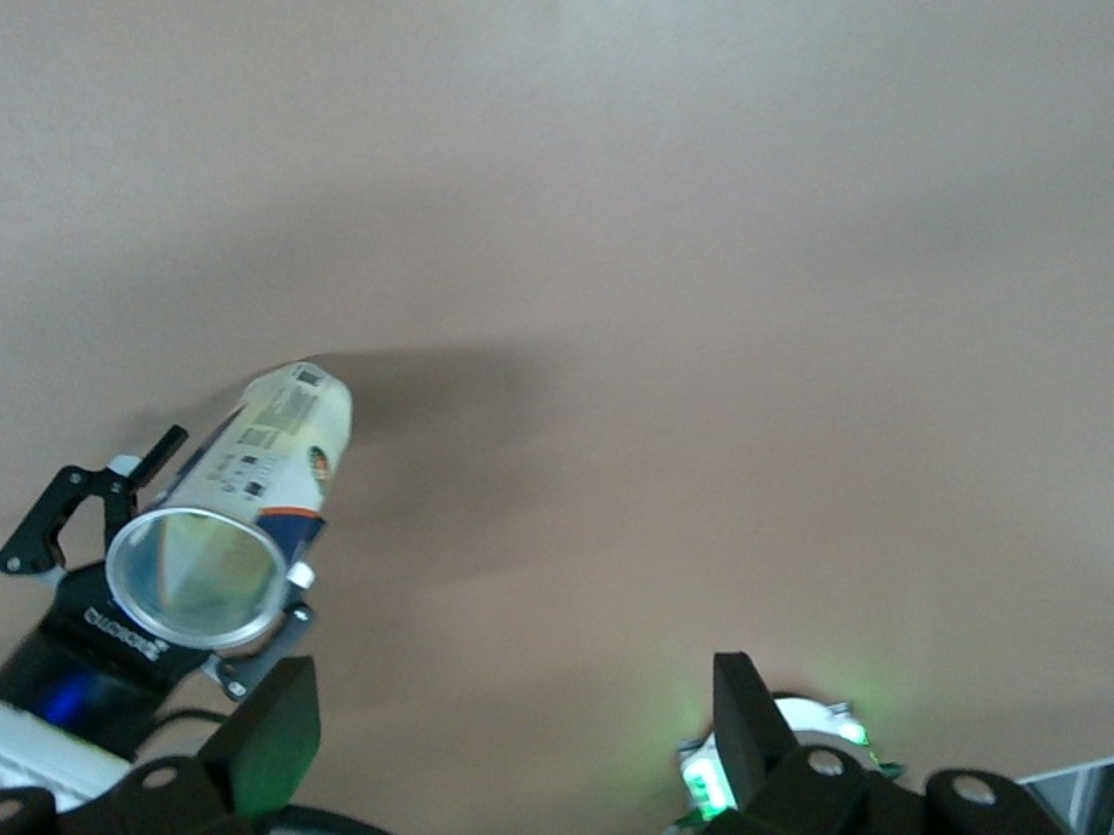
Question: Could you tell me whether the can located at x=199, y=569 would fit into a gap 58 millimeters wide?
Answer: No

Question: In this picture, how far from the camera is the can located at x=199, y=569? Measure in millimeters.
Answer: 345 millimeters

